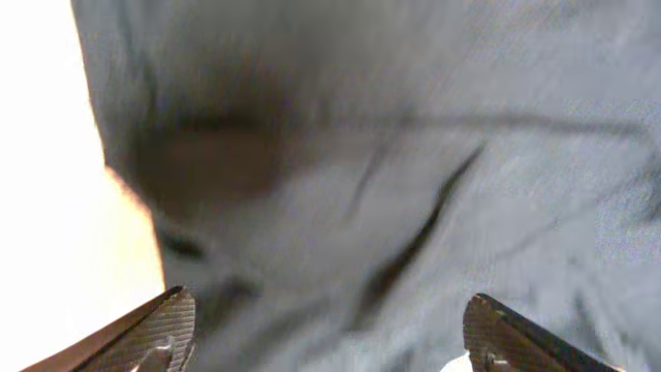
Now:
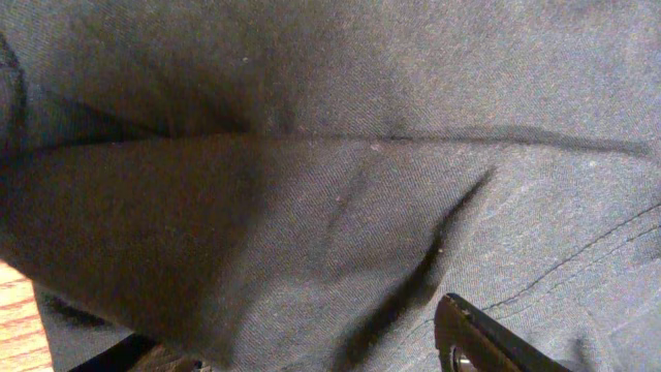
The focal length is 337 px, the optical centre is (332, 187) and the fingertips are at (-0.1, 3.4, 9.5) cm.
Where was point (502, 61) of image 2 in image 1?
[496, 60]
